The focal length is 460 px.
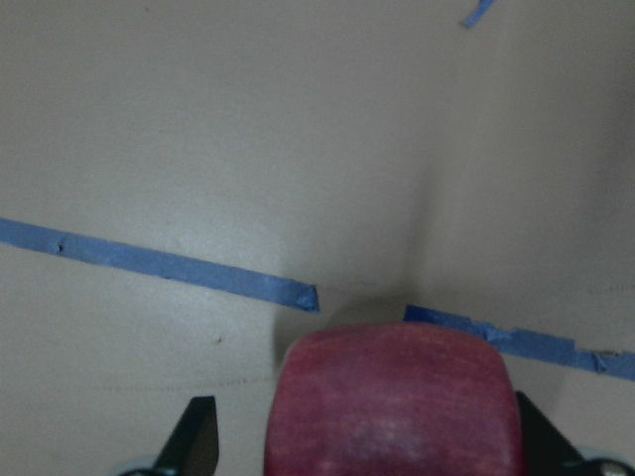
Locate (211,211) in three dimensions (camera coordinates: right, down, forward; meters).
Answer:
(-0.039, -0.010, 0.167)

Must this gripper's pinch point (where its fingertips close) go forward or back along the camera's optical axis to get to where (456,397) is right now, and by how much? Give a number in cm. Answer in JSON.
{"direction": "back", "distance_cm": 4.1}

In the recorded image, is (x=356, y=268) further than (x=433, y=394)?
Yes

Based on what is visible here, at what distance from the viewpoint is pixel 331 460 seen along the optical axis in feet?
0.379

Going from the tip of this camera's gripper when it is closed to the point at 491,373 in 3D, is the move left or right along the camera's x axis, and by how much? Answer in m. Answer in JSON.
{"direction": "right", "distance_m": 0.035}

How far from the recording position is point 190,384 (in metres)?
0.179

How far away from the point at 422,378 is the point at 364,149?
0.253 ft

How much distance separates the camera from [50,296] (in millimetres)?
180

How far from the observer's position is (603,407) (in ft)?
0.530

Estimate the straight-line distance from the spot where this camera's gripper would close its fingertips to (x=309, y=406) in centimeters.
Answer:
4.2

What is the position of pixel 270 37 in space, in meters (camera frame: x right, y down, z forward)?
(-0.017, -0.068, 0.155)

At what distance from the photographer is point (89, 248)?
0.574 feet

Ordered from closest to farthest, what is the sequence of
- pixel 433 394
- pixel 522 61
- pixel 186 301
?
pixel 433 394
pixel 522 61
pixel 186 301

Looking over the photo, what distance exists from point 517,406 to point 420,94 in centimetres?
9.9

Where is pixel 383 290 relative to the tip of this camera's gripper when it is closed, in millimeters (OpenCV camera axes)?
(11, -39, 4)

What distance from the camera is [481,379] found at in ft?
0.405

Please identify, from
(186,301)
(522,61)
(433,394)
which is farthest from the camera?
(186,301)

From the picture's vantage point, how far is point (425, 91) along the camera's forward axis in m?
0.152

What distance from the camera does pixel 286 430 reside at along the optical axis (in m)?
0.122

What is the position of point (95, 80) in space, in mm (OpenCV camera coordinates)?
(-80, -56, 165)

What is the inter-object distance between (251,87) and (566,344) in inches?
5.52

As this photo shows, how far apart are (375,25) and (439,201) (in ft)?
0.203

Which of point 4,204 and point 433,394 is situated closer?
point 433,394

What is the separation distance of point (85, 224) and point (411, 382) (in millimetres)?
131

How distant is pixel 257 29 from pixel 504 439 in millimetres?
144

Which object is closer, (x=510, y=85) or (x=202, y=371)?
(x=510, y=85)

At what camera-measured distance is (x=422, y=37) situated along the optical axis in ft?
0.491
